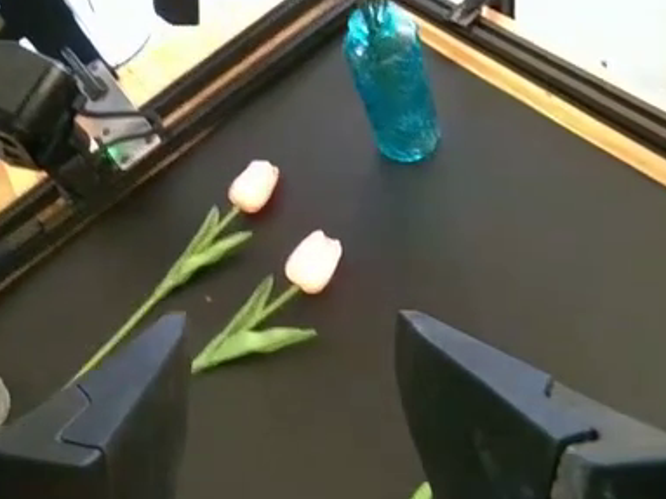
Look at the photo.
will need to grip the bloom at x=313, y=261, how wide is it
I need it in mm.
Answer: About 34 mm
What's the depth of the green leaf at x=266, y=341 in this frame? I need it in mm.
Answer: About 419 mm
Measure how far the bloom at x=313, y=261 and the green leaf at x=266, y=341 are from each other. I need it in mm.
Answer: About 70 mm
